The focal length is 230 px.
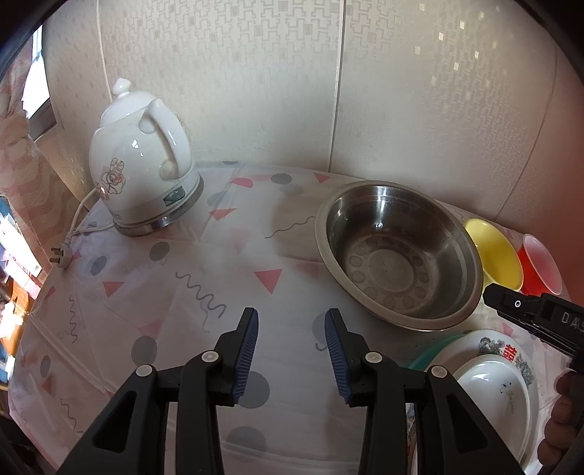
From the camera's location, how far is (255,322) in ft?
0.363

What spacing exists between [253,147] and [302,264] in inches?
8.59

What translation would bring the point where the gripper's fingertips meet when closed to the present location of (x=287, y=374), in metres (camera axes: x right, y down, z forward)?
(-0.002, 0.059, 0.030)

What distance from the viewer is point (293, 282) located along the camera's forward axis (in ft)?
0.698

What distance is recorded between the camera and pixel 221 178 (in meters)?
0.319

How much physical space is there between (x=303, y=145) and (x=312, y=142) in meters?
0.014

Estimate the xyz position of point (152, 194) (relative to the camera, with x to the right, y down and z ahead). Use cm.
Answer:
(-16.3, -7.2, 22.2)

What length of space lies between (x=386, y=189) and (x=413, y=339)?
16.3 centimetres

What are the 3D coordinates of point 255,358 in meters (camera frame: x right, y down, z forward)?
(-0.028, 0.084, 0.168)

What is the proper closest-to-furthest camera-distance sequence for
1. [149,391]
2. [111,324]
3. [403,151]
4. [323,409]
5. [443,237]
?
1. [149,391]
2. [323,409]
3. [111,324]
4. [443,237]
5. [403,151]

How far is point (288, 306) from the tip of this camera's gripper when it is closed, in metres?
0.068

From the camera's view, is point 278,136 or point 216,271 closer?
point 216,271

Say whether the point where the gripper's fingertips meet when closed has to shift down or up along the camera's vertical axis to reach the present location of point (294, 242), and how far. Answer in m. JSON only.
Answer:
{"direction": "up", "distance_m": 0.049}

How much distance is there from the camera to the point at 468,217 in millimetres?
291

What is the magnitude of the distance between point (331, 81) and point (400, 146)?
14.2 cm

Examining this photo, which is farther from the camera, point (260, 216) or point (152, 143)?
point (260, 216)

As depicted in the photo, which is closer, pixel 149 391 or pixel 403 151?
pixel 149 391

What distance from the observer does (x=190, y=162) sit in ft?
0.650

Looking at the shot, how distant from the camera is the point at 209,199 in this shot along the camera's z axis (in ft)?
0.944

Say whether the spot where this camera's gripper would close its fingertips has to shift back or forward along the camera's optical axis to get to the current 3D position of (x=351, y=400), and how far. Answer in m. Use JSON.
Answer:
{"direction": "back", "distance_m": 0.067}

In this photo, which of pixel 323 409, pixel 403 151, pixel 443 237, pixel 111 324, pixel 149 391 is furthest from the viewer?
pixel 403 151

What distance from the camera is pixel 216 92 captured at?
25.1 centimetres

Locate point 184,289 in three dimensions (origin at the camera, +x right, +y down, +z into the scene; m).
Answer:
(-0.106, 0.033, 0.204)

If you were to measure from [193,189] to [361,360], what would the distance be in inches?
11.56

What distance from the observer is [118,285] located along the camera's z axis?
0.658 feet

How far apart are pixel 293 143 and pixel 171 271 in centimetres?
25.0

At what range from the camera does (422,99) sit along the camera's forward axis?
216 millimetres
